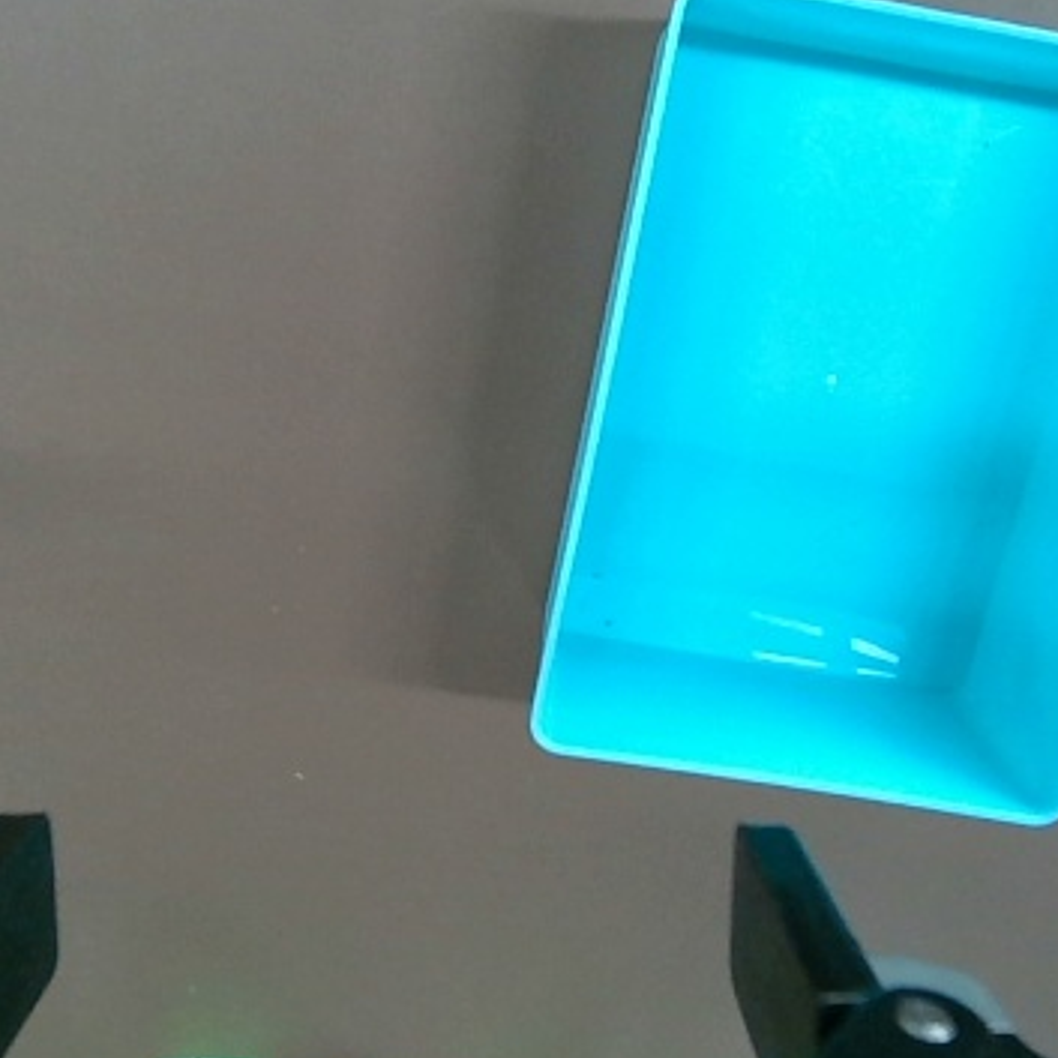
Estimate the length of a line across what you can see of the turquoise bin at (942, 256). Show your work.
Physical size: about 31.5 cm
Edge pixels: (844, 793), (996, 23)
Apparent size = sqrt((996 - 844)^2 + (793 - 23)^2) = 785 px
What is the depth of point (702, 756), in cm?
49.5
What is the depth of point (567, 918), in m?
0.641
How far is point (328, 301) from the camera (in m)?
0.551
